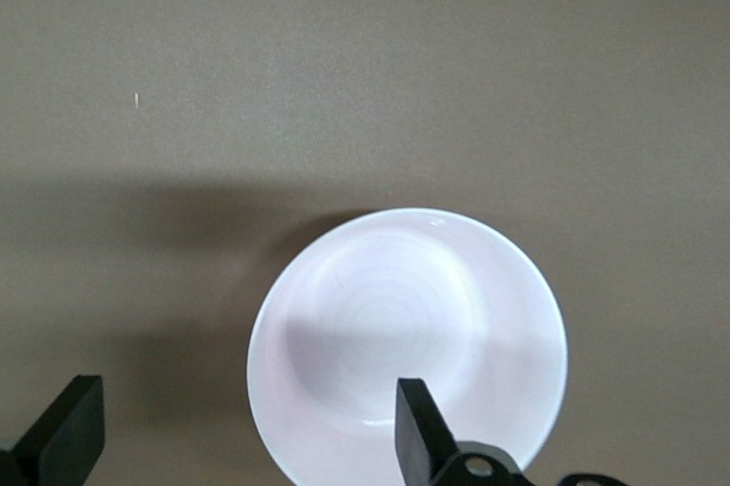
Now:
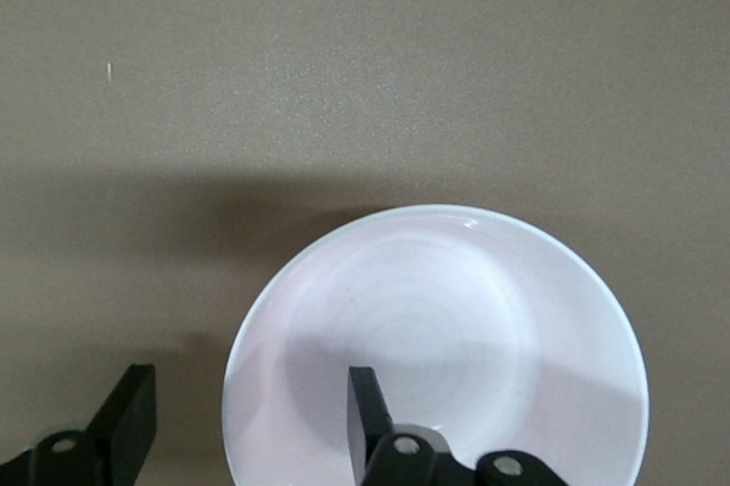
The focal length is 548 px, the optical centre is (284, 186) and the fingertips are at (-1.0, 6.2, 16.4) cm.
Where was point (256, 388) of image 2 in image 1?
[265, 358]
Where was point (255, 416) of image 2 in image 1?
[266, 380]
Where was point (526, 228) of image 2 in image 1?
[479, 226]
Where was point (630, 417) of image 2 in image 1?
[554, 373]
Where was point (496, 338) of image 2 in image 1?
[455, 314]
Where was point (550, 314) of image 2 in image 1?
[496, 293]
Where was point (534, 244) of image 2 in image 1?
[485, 239]
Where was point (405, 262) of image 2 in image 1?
[382, 254]
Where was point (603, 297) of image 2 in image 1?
[538, 282]
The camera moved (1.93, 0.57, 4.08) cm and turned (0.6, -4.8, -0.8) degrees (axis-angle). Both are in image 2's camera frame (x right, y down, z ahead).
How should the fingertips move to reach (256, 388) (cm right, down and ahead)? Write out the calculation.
Match in image 1: (265, 358)
Lens distortion: small
With the camera's turn undone = (265, 358) rotated by (-0.6, 4.8, 0.8) degrees = (308, 364)
Disparity in x = 308 - 256 = 52 px
Pixels from centre = 308 - 284 = 24 px
Depth = (focal length × move right - pixels from centre × move ahead) / disparity = (548 × 1.93 - 24 × 4.08) / 52 = (1057.64 - 97.92) / 52 = 959.72 / 52 = 18.5 cm
Right of the camera = (x - centre x) × depth / focal length = (256 - 284) × 18.5 / 548 = -0.9 cm
Down from the camera = (y - centre y) × depth / focal length = (388 - 186) × 18.5 / 548 = 6.8 cm
Offset = (right, down, depth) - fingertips = (-0.9, 6.8, 18.5) - (-1.0, 6.2, 16.4) = (0.1, 0.6, 2.1) cm
Between the fingers? no
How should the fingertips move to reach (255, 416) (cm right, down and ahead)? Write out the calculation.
Match in image 1: (266, 380)
Lens distortion: small
With the camera's turn undone = (266, 380) rotated by (-0.6, 4.8, 0.8) degrees = (309, 387)
Disparity in x = 309 - 255 = 54 px
Pixels from centre = 309 - 284 = 25 px
Depth = (focal length × move right - pixels from centre × move ahead) / disparity = (548 × 1.93 - 25 × 4.08) / 54 = (1057.64 - 102) / 54 = 955.64 / 54 = 17.7 cm
Right of the camera = (x - centre x) × depth / focal length = (255 - 284) × 17.7 / 548 = -0.9 cm
Down from the camera = (y - centre y) × depth / focal length = (416 - 186) × 17.7 / 548 = 7.4 cm
Offset = (right, down, depth) - fingertips = (-0.9, 7.4, 17.7) - (-1.0, 6.2, 16.4) = (0.1, 1.2, 1.3) cm
Between the fingers? maybe
